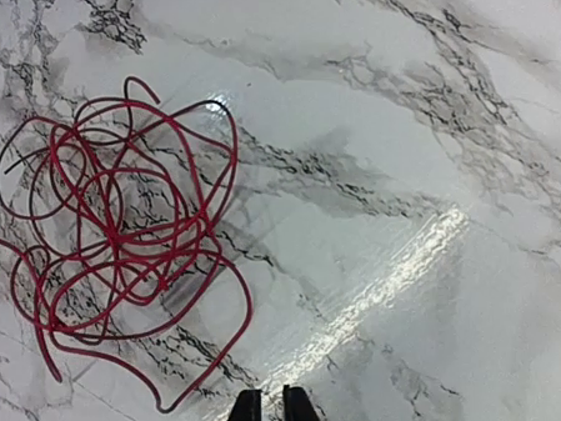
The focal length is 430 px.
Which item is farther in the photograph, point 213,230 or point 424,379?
point 213,230

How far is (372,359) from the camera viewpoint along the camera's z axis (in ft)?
0.541

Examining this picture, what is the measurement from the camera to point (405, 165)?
183 millimetres

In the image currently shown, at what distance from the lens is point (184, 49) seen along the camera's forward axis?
0.229 m

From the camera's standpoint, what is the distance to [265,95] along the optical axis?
0.208 meters

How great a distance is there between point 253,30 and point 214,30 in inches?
0.93

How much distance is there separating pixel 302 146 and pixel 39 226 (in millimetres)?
155

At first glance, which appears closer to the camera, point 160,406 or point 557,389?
point 557,389

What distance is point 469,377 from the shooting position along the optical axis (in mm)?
154

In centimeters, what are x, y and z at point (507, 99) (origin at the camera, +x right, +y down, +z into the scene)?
(10.8, -5.1, 17.9)

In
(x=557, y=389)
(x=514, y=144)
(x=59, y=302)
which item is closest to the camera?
(x=557, y=389)

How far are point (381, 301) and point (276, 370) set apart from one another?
2.04 inches

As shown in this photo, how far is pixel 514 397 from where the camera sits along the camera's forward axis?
14.7cm

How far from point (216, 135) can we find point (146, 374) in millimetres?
120

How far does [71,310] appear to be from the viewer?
0.201 m

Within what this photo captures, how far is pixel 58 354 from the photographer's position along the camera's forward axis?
19.6 centimetres

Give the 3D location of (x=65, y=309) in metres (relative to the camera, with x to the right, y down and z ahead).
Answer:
(-0.112, 0.053, 0.202)

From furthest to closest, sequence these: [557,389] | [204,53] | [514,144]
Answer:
[204,53] > [514,144] > [557,389]

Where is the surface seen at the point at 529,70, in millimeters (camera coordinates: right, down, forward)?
(123, -67, 180)

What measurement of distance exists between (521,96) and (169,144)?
17.7cm

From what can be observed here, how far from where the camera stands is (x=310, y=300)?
0.177 meters

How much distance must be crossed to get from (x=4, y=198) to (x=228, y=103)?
0.156 meters

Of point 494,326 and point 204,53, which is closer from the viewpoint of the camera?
point 494,326
